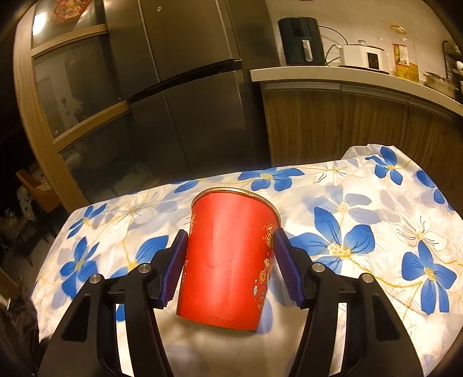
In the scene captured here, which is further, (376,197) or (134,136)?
(134,136)

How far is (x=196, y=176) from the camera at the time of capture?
908 millimetres

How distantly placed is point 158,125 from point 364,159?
86.3 cm

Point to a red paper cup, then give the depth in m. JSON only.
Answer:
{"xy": [228, 258], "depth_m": 0.091}

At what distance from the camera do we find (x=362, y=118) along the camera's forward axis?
0.483 metres

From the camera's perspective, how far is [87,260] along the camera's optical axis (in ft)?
0.563

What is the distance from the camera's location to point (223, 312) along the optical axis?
0.074 metres

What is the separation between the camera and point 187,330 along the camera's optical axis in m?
0.104

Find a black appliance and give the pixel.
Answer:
(301,40)

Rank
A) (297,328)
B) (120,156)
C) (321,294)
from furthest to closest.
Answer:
(120,156), (297,328), (321,294)

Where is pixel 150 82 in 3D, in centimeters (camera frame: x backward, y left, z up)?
(-64.8, 36.2, 49.1)

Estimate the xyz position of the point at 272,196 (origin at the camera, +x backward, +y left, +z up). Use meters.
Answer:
(-0.216, -0.052, -0.008)

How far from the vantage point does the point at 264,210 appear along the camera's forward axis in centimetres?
11.5

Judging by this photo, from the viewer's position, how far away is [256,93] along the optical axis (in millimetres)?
623

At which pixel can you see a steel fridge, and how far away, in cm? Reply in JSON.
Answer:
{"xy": [185, 87], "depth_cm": 60.0}

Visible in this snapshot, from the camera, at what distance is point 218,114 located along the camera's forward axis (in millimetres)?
622

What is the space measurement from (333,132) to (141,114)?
917 mm

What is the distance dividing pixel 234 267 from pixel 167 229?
13.7 centimetres

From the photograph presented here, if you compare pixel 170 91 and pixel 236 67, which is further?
pixel 170 91

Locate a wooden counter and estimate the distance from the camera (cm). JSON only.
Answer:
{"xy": [362, 116], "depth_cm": 47.8}

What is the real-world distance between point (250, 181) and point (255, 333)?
198mm
